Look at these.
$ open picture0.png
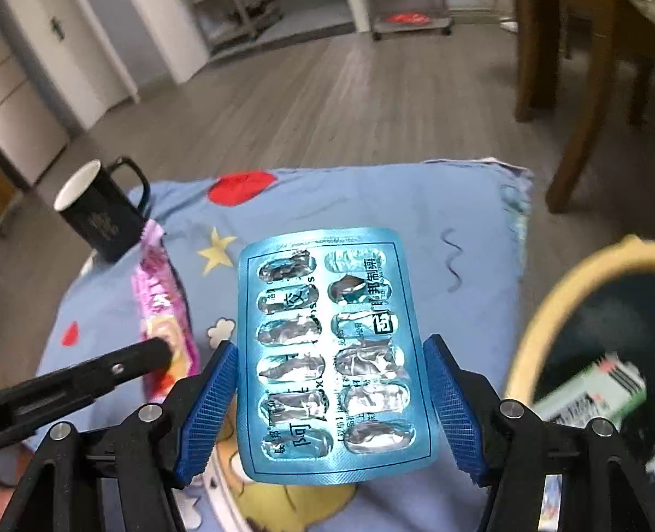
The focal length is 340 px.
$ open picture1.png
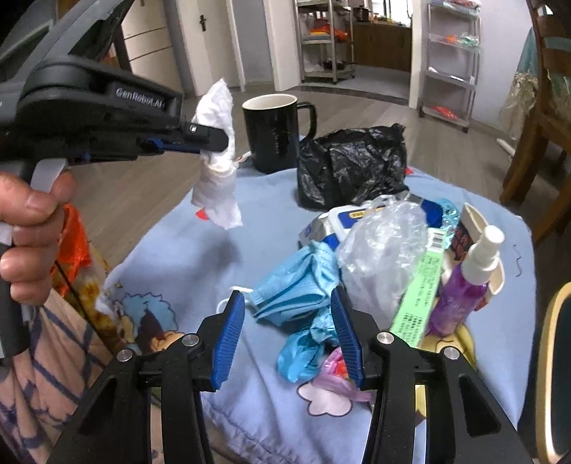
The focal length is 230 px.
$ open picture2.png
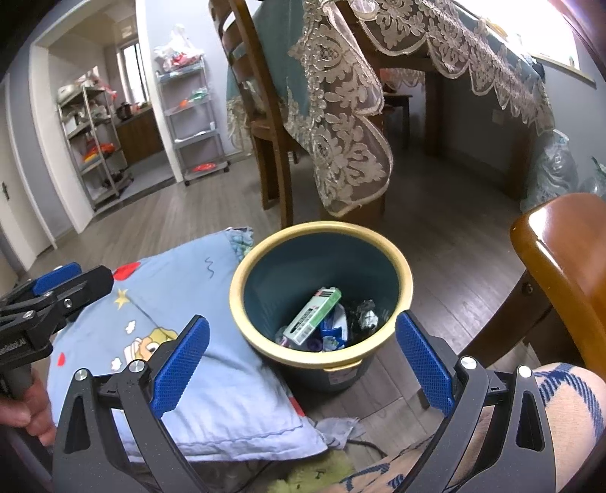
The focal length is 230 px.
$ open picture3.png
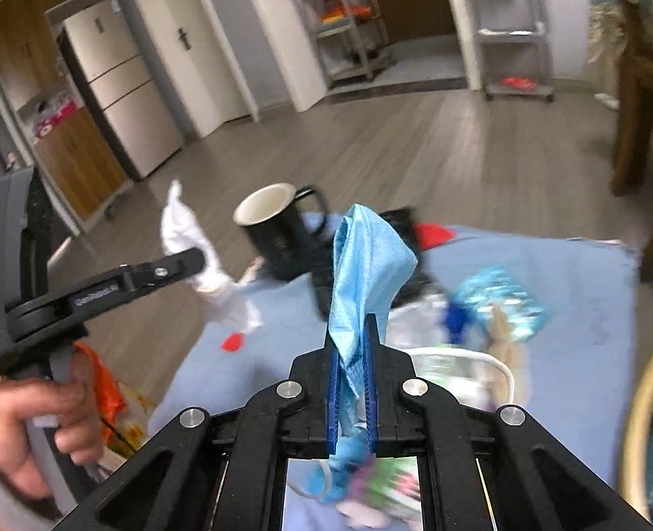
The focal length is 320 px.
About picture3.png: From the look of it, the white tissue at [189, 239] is 0.210 meters from the camera.
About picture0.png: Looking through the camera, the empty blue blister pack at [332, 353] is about 0.113 meters away.
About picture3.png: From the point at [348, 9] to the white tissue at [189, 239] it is 2.168 meters.
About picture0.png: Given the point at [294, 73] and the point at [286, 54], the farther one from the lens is the point at [286, 54].
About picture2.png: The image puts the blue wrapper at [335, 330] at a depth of 0.401 meters.
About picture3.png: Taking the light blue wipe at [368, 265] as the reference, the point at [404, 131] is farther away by 1.083 meters.
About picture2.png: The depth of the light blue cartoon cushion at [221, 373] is 0.255 meters.
